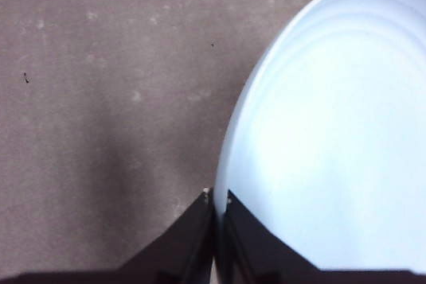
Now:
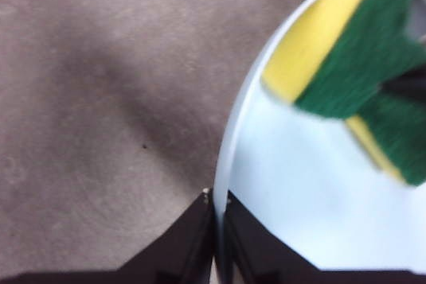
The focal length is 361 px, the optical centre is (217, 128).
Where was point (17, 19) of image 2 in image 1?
[201, 105]
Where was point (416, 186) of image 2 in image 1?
out of view
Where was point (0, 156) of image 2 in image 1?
[172, 196]
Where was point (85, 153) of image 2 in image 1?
hidden
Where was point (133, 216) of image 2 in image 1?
hidden
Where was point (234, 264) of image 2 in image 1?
on the gripper
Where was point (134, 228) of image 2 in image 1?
hidden
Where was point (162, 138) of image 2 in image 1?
hidden
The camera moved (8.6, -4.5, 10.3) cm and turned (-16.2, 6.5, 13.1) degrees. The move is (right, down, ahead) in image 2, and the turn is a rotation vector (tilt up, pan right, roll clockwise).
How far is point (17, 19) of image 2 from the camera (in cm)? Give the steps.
Same point in image 1: (201, 105)
Lens distortion: small
Corrected for the turn = (201, 105) rotated by (16.2, -6.5, -13.1) degrees = (140, 7)
Shift in x = 140 - 17 = 123 px
Pixels from centre = 140 - 217 = -77 px
Depth = (focal length * move right - pixels from centre * move ahead) / shift = (361 * 8.6 - (-77) * 10.3) / 123 = (3104.6 - (-793.1)) / 123 = 3897.7 / 123 = 31.7 cm
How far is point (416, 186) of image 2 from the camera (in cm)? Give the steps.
Same point in image 1: out of view, so can't triangulate
Depth ~ 19.8 cm
